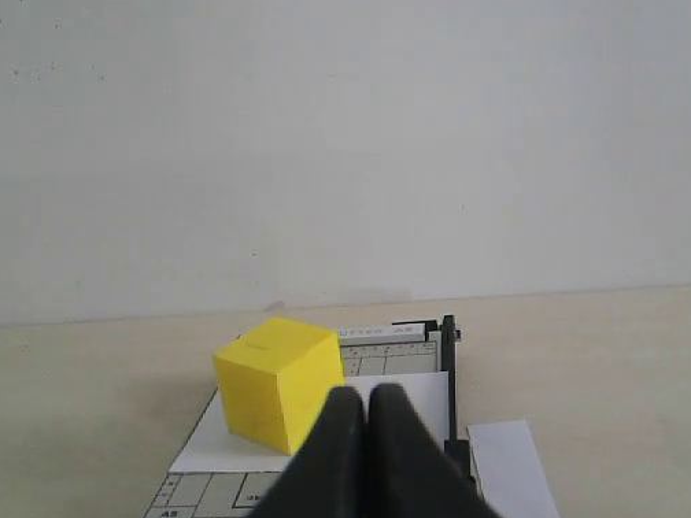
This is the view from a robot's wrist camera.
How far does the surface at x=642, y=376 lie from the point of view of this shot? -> The range from the camera to the surface at x=642, y=376 is 0.529 m.
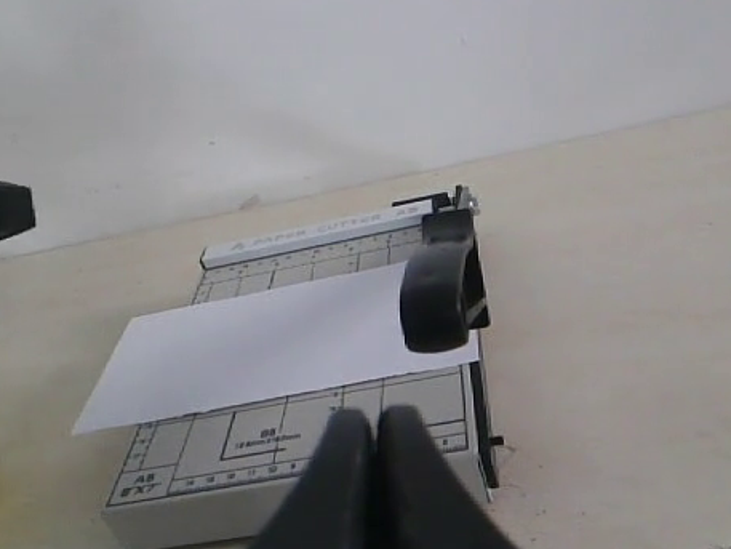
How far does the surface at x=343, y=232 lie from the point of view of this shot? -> The range from the camera to the surface at x=343, y=232 is 0.522 m.
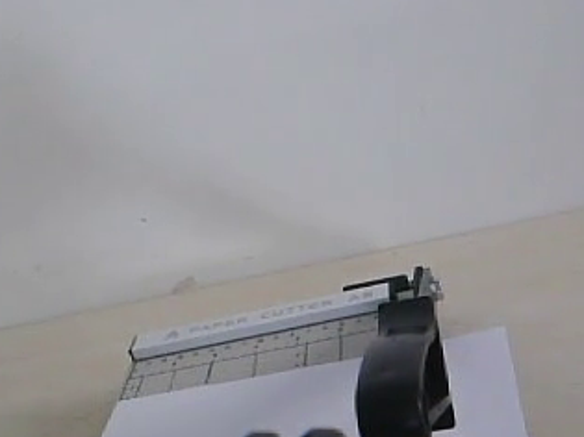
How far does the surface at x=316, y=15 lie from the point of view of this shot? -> The range from the camera to the surface at x=316, y=15 is 0.609 m.
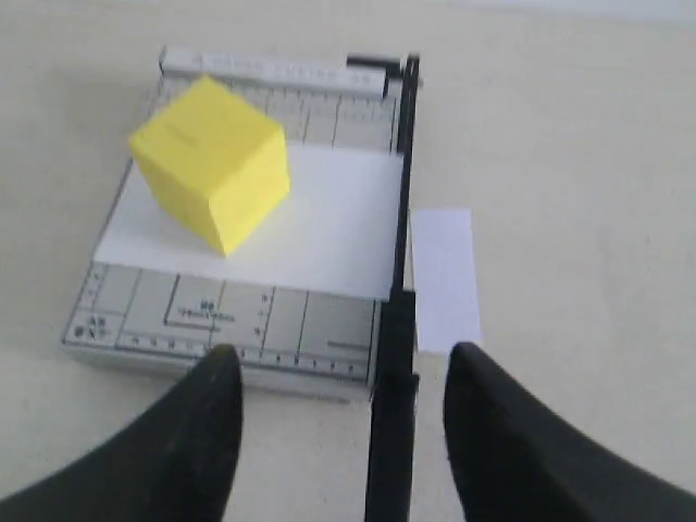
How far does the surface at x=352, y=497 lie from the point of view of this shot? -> The range from the camera to the surface at x=352, y=497 is 0.298 m.
